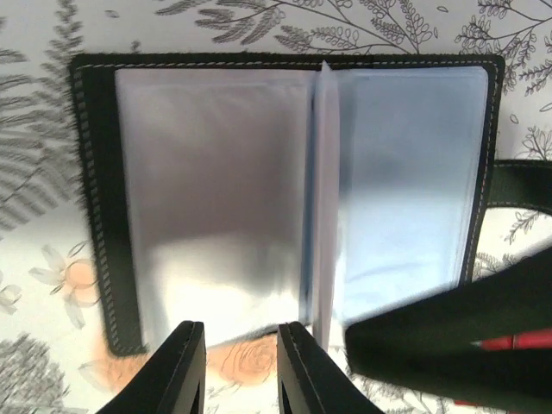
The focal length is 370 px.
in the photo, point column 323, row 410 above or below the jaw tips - below
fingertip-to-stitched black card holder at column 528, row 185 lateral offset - 11.7 centimeters right
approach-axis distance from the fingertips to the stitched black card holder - 7.0 centimeters
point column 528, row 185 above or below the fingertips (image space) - above
